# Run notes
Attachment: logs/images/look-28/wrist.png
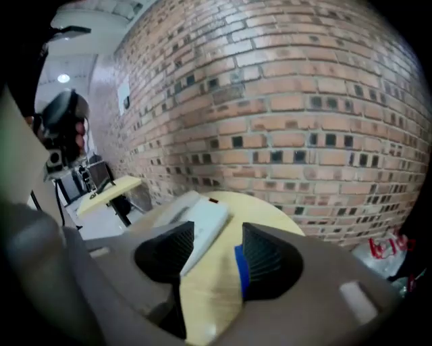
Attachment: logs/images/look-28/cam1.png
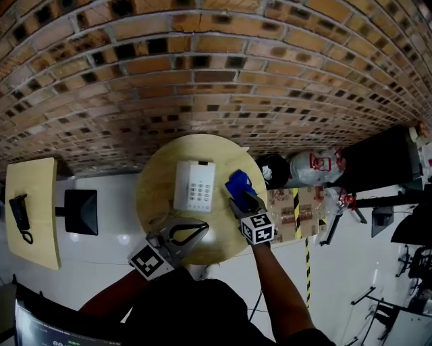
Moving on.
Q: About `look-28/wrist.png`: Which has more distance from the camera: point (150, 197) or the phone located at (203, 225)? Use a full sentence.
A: In terms of distance to the camera, between the phone located at (203, 225) and point (150, 197) the larger belongs to point (150, 197).
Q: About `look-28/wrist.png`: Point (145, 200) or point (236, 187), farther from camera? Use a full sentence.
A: Of point (145, 200) and point (236, 187), the one farther from the camera is point (145, 200).
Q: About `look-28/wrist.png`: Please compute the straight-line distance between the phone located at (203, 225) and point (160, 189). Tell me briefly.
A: Straight-line distance, the phone located at (203, 225) to point (160, 189): 68.5 cm.
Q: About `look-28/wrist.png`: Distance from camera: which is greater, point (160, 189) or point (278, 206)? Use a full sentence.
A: Comparing how far point (160, 189) and point (278, 206) are from the camera, the farther is point (160, 189).
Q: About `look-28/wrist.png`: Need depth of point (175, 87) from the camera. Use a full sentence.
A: The estimated depth of point (175, 87) from the camera is 37.9 cm.
